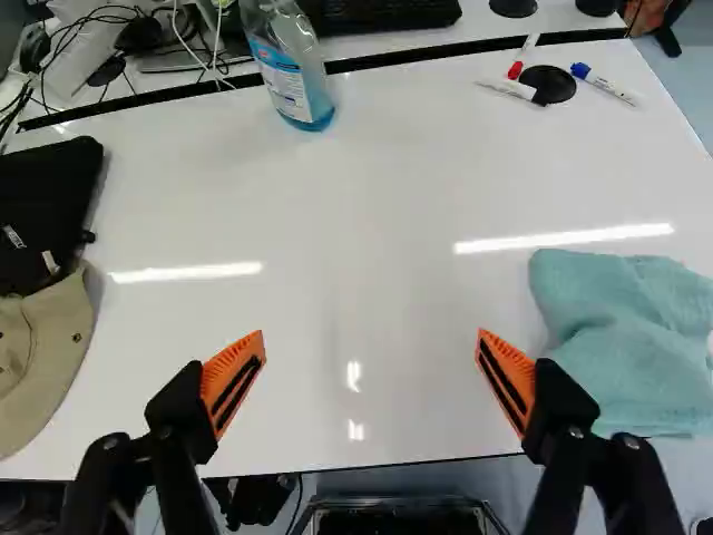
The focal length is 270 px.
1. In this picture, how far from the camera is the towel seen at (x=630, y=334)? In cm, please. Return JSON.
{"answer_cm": 22.3}
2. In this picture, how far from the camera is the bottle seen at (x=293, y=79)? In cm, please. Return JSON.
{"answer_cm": 35.1}
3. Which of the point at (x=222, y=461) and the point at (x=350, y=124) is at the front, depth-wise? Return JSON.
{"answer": "point at (x=222, y=461)"}
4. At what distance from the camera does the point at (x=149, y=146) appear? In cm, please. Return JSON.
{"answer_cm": 44.7}
